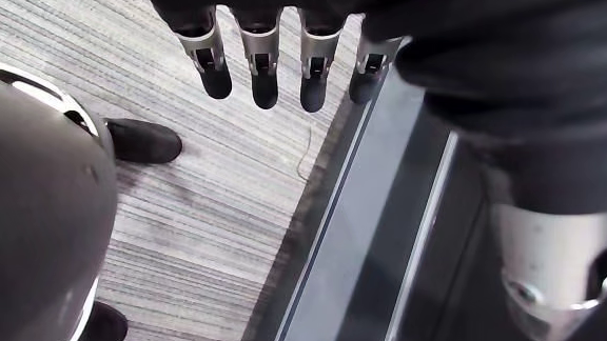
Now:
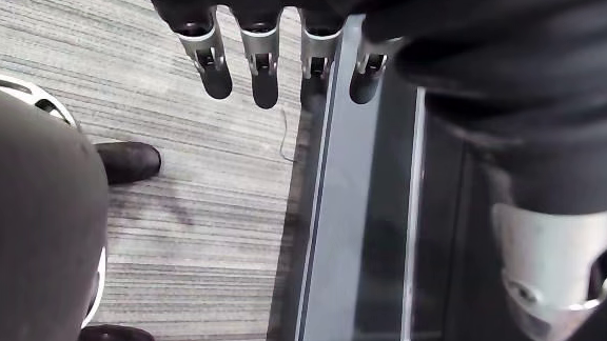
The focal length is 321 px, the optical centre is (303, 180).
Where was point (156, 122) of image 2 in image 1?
[186, 111]
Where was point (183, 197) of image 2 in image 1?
[193, 190]
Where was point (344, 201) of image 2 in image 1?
[348, 234]
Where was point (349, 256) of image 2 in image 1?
[340, 290]
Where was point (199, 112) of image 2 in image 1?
[230, 111]
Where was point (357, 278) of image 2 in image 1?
[343, 314]
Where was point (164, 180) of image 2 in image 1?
[179, 169]
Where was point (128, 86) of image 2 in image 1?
[168, 71]
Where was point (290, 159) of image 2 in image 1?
[304, 178]
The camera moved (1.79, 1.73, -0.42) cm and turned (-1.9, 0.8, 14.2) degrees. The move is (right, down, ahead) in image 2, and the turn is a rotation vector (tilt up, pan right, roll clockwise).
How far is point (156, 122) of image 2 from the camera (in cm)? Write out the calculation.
In image 1: (186, 111)
Lens distortion: small
With the camera's turn undone = (186, 111) rotated by (1.9, -0.8, -14.2) degrees = (165, 131)
Disparity in x = 165 - 156 = 9 px, too small to triangulate
Depth by eye ≈ 55.9 cm
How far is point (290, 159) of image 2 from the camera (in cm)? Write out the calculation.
In image 1: (304, 178)
Lens distortion: small
With the camera's turn undone = (304, 178) rotated by (1.9, -0.8, -14.2) degrees = (298, 168)
Disparity in y = 168 - 159 = 9 px, too small to triangulate
Depth by eye ≈ 66.5 cm
